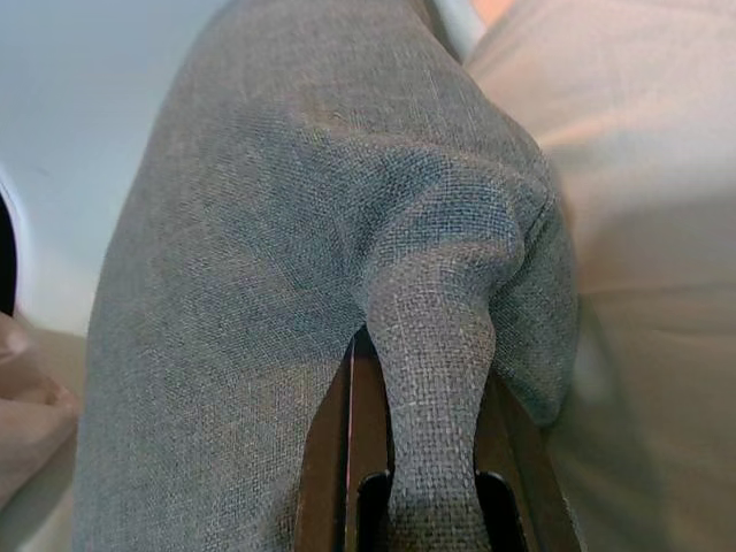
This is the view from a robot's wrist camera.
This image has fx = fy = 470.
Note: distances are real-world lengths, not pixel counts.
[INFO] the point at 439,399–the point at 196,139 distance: 13.6 cm
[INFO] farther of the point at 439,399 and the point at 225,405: the point at 225,405
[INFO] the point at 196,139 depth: 16.4 cm
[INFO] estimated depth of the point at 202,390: 11.4 cm
